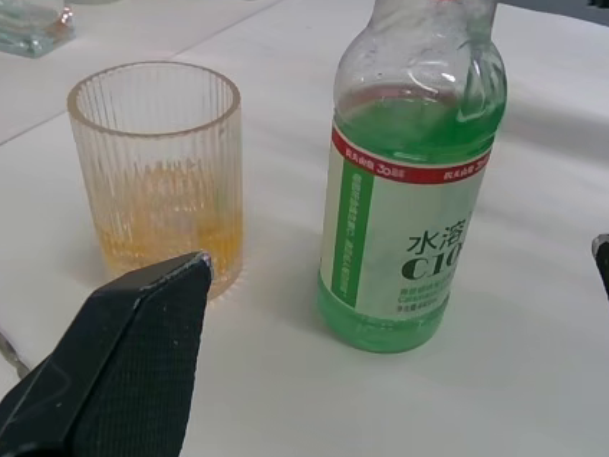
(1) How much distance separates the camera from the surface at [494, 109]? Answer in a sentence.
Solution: As far as I can tell, the surface at [494, 109] is 18.5 centimetres from the camera.
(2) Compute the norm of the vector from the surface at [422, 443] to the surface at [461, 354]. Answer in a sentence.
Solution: In the real scene, the surface at [422, 443] and the surface at [461, 354] are separated by 5.0 centimetres, point to point.
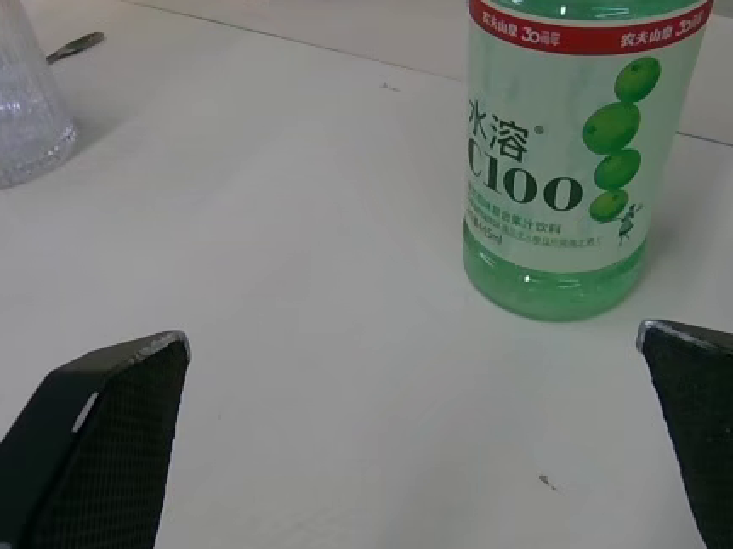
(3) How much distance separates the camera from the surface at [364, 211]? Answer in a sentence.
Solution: As far as I can tell, the surface at [364, 211] is 27.1 centimetres from the camera.
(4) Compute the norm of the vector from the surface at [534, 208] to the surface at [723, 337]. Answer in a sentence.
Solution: In the real scene, the surface at [534, 208] and the surface at [723, 337] are separated by 11.4 centimetres, point to point.
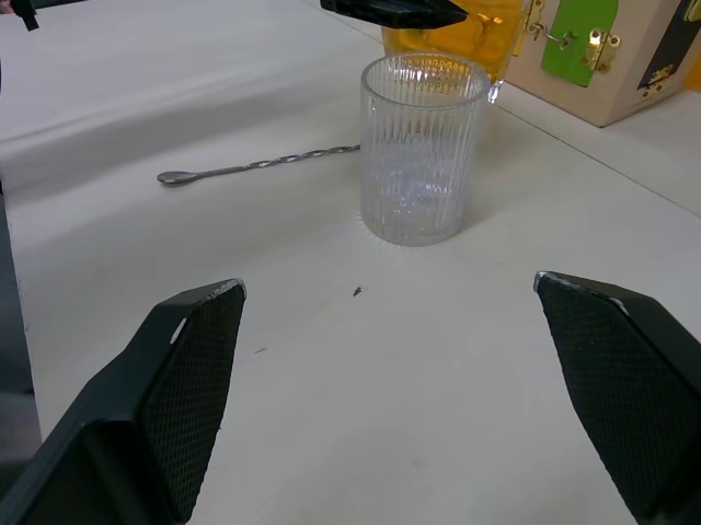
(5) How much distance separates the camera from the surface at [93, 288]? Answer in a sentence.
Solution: As far as I can tell, the surface at [93, 288] is 24.2 centimetres from the camera.
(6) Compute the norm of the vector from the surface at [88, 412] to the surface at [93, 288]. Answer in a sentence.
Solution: In the real scene, the surface at [88, 412] and the surface at [93, 288] are separated by 21.6 centimetres, point to point.
